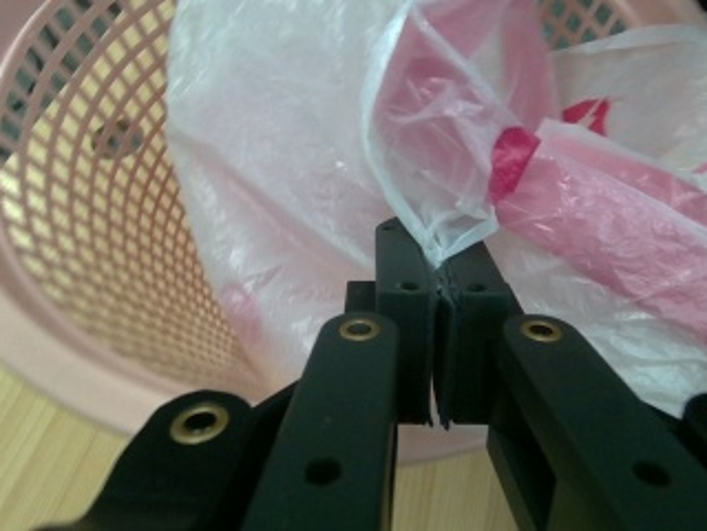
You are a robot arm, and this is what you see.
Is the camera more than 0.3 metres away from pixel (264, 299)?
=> No
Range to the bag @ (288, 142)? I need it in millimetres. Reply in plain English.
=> The bag @ (288, 142) sits 173 millimetres from the camera.
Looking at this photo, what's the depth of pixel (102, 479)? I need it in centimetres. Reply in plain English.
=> Looking through the camera, pixel (102, 479) is about 35 centimetres away.
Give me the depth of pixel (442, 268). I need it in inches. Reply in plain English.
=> Pixel (442, 268) has a depth from the camera of 4 inches.
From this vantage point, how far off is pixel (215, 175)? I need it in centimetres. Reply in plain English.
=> The camera is separated from pixel (215, 175) by 18 centimetres.
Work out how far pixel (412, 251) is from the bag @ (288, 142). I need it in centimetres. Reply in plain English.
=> The distance of pixel (412, 251) from the bag @ (288, 142) is about 9 centimetres.
